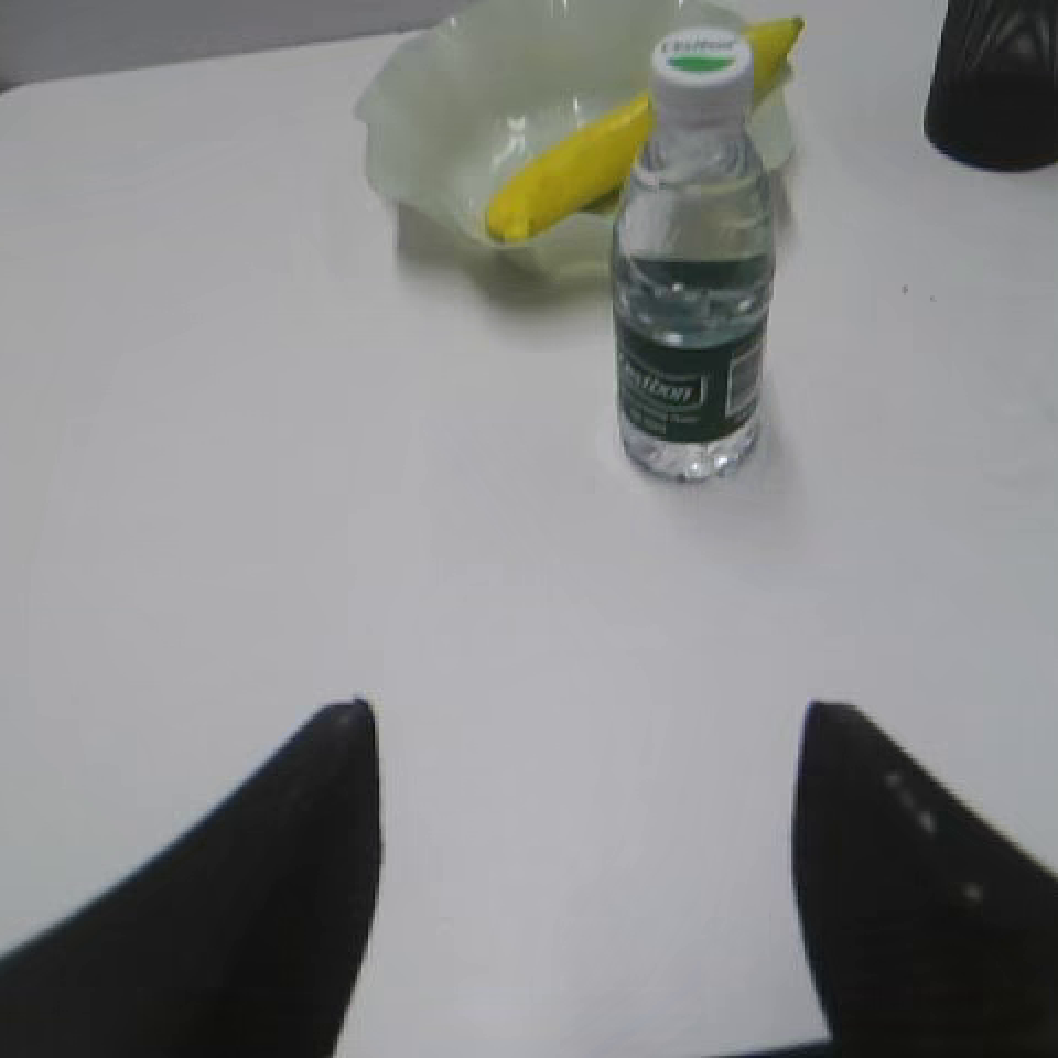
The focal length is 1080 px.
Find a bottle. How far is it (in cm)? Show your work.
Position in the image: (695, 243)
Endpoints: (613, 254), (772, 254)
Size in the image = 772 - 613 = 159 px
Physical size ≈ 5.3 cm
Depth = focal length × physical size / size in the image = 1080 × 5.3 / 159 = 36.0 cm
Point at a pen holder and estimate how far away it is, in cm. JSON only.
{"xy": [1017, 60], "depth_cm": 51.5}
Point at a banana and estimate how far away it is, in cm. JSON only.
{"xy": [587, 166], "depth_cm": 53.0}
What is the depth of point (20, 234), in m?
0.586
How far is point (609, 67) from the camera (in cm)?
60.2
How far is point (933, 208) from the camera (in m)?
0.551
